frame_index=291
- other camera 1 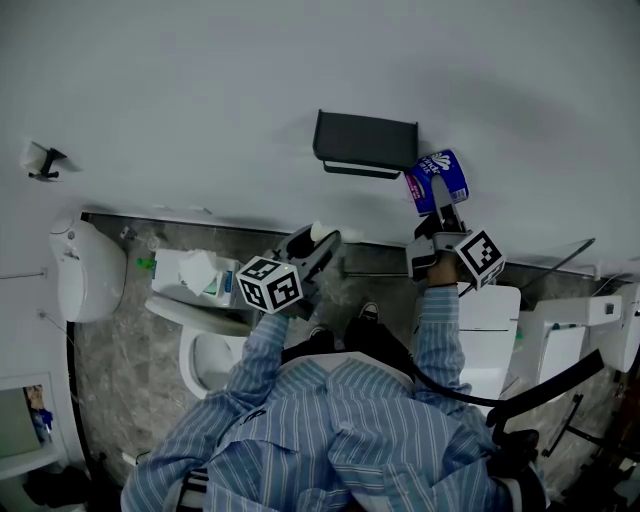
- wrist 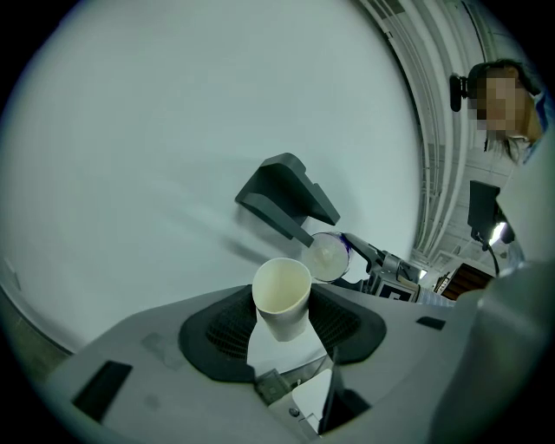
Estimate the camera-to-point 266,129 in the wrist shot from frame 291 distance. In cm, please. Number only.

22.1

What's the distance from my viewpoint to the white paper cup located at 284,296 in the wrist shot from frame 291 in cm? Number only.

12.1

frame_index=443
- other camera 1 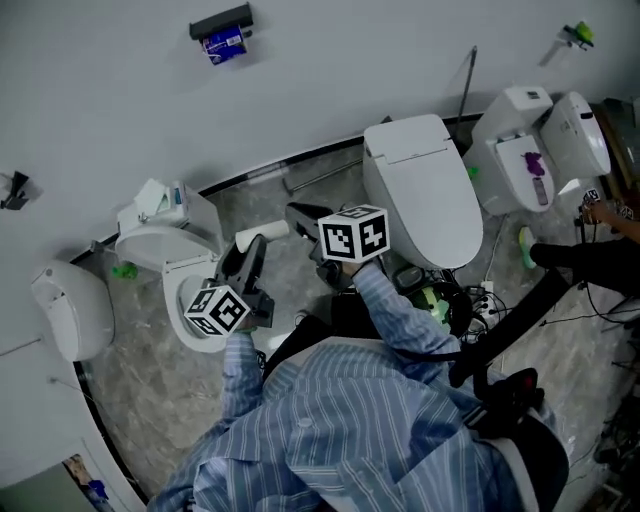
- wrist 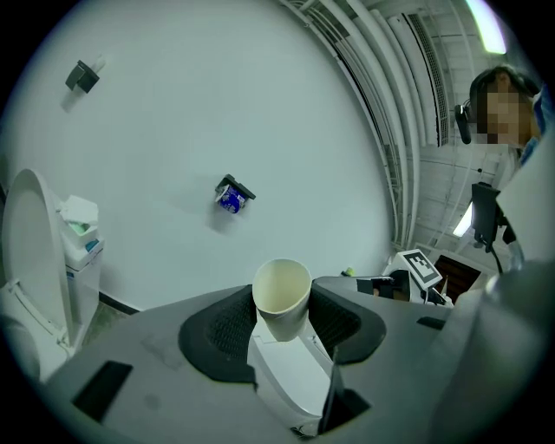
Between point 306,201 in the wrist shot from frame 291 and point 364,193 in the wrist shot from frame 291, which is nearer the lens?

point 306,201 in the wrist shot from frame 291

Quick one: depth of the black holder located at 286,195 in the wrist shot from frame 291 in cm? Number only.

27.6

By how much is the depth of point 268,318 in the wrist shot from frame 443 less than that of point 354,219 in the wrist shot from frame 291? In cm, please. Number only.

36.5

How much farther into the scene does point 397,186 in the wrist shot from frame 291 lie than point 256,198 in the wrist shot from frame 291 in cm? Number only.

45.1

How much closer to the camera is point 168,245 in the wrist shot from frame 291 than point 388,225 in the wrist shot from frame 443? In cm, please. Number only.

204.0

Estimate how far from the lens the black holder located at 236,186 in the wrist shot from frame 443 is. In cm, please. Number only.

60.1

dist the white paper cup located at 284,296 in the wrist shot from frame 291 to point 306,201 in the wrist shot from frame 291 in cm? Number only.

17.1

